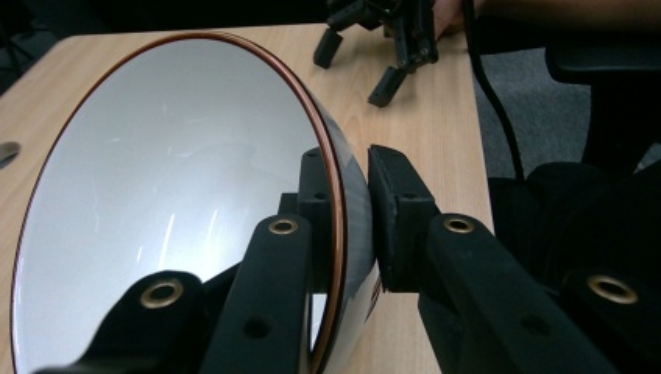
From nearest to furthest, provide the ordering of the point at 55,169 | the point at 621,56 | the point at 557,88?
the point at 55,169 < the point at 621,56 < the point at 557,88

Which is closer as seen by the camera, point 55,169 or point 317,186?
point 317,186

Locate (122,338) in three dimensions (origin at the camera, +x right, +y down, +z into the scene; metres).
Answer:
(-0.032, 0.023, 0.051)

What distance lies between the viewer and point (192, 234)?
181 mm

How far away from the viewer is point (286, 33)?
1.489 ft

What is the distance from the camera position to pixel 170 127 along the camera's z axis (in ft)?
0.54

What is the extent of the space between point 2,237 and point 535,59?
52.57 inches

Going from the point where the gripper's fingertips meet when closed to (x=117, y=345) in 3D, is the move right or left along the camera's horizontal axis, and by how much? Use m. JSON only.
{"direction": "left", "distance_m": 0.037}

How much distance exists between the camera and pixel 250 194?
0.17 metres

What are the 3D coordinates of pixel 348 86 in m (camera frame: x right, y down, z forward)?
(0.019, -0.111, 0.372)

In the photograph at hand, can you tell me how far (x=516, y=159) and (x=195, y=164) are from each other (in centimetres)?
43.6

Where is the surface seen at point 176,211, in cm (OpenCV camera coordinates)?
(-8.2, 1.3, 18.0)

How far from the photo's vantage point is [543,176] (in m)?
0.36

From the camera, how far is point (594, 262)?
0.27 metres

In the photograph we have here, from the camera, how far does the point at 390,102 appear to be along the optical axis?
0.35 m

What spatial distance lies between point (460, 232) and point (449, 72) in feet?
1.09

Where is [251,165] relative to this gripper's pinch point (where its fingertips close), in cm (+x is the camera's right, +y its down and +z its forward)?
(-4.4, -0.6, 6.3)

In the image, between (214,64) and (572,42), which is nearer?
(214,64)

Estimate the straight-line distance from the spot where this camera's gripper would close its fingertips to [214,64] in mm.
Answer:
73

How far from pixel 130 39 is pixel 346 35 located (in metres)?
0.33

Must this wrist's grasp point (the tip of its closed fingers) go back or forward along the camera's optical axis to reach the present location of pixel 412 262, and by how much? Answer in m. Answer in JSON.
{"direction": "back", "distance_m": 0.021}

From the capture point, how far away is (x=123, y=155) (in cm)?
16.8

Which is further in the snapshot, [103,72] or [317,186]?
[103,72]

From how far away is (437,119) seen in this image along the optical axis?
1.064 feet

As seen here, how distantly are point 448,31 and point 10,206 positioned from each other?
502 mm

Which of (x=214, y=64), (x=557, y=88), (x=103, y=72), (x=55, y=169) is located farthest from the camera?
(x=557, y=88)
